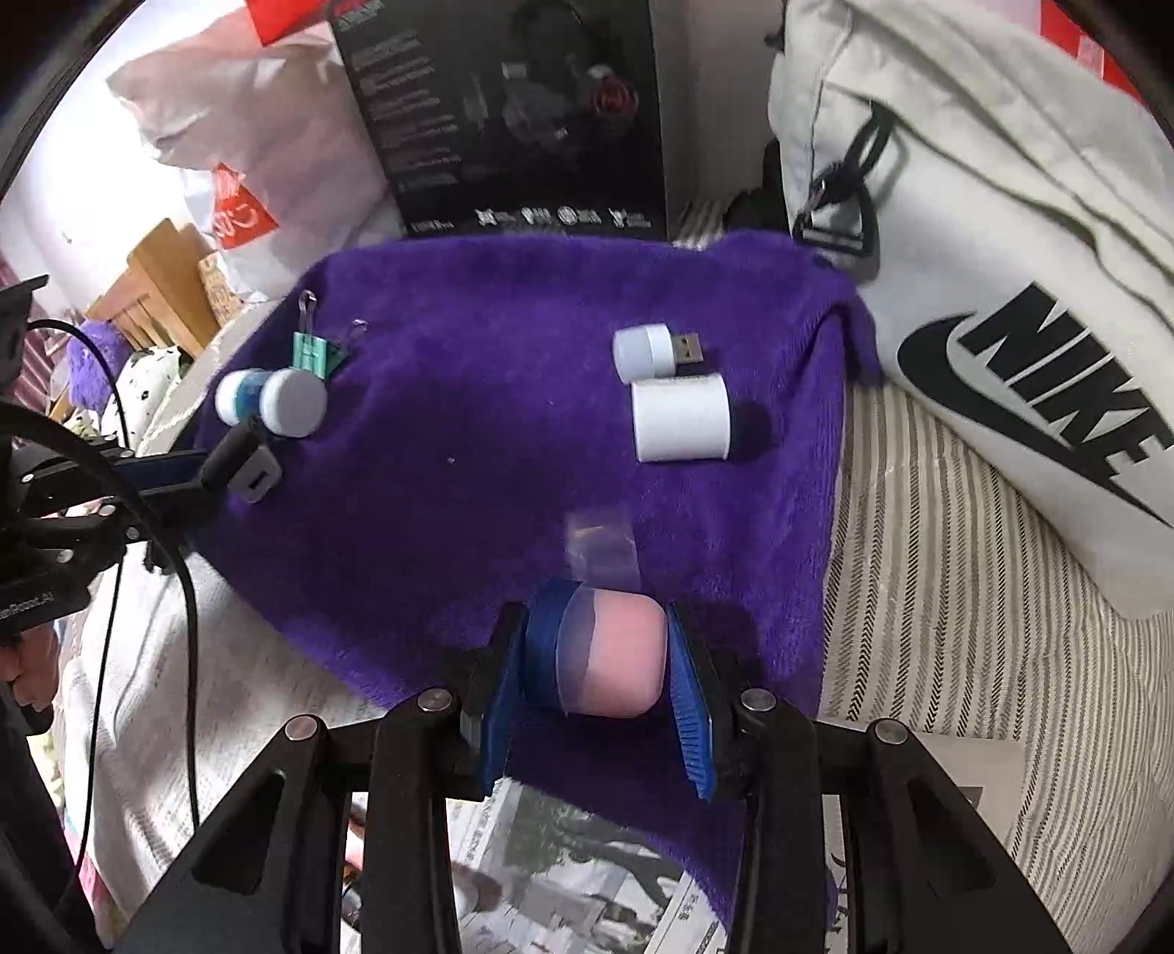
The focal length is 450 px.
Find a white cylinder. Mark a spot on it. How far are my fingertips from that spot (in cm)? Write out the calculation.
Where the fingertips would meet: pixel (600, 623), depth ~ 12.9 cm
White cylinder: pixel (679, 415), depth ~ 14.3 cm
Ahead = object depth - fingertip depth = 14.3 - 12.9 = 1.4 cm
Right of the fingertips ~ 2.6 cm
Down from the fingertips ~ -6.4 cm
Total distance = sqrt(ahead**2 + right**2 + down**2) = sqrt(1.4**2 + 2.6**2 + (-6.4)**2) = 7.0 cm
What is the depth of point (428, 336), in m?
0.224
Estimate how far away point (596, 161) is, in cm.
21.0
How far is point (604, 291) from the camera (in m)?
0.200
